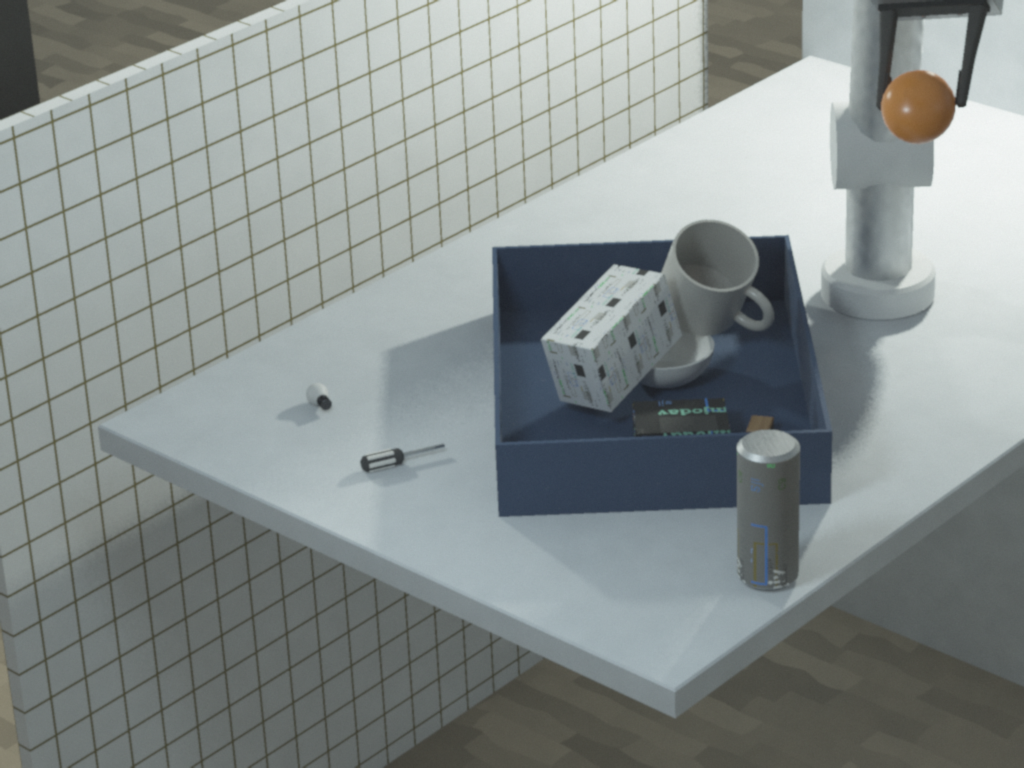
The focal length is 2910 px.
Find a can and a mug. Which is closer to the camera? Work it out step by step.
Can: pixel (768, 510), depth ≈ 245.7 cm
Mug: pixel (714, 278), depth ≈ 286.6 cm
Compare the depths: 245.7 < 286.6
Answer: can
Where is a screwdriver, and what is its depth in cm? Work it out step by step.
Location: (390, 457)
Edges: (361, 464), (444, 445)
Apparent size = √((444 - 361)² + (464 - 445)²) = 85 px
Actual size ≈ 8.3 cm
Depth = focal length × actual size / apparent size = 2910 × 8.3 / 85 = 284.2 cm
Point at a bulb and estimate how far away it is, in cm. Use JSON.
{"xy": [318, 396], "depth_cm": 280.3}
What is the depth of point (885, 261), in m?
2.92
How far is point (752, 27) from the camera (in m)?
5.68
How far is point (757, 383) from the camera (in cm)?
281.7
